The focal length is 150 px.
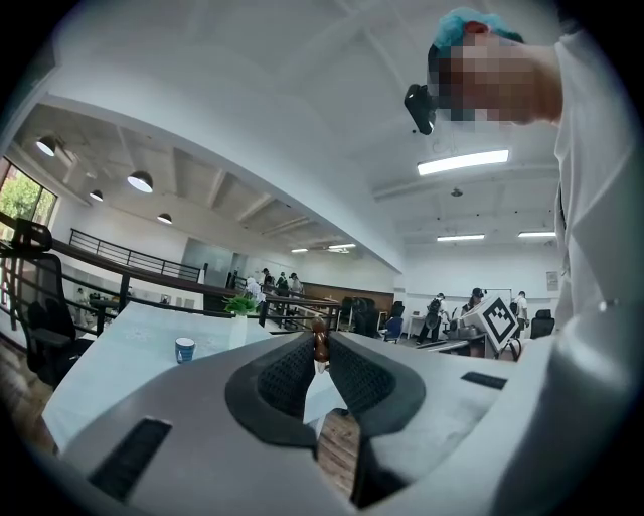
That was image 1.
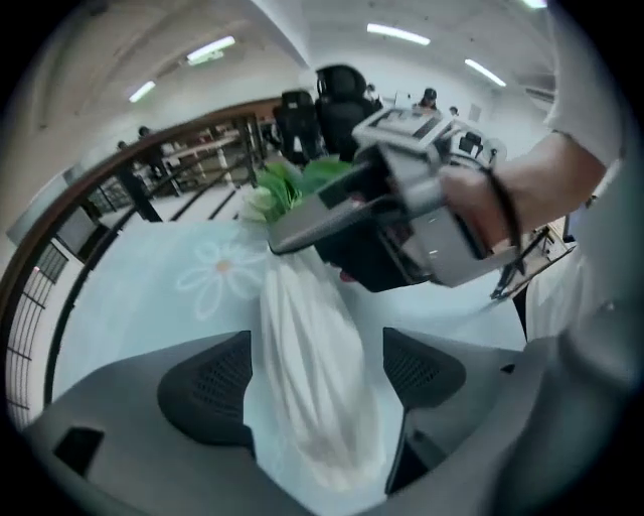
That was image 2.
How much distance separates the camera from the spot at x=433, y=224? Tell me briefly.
The camera is 10 cm from the spot at x=433, y=224.
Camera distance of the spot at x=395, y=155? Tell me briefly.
10 cm or so.
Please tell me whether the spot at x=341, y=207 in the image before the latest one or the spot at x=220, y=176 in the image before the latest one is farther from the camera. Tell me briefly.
It's the spot at x=220, y=176 in the image before the latest one.
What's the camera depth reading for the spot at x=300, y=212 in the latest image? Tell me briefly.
Approximately 13 cm.
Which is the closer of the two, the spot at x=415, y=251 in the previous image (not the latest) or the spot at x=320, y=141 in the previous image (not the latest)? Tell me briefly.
Pretty sure it's the spot at x=320, y=141 in the previous image (not the latest).
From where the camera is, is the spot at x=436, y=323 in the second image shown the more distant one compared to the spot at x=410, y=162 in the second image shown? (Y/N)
Y.
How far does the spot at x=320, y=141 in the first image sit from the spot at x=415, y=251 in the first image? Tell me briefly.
I'd say 484 cm.
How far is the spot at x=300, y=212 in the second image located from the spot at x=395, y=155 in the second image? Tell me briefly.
Around 9 cm.
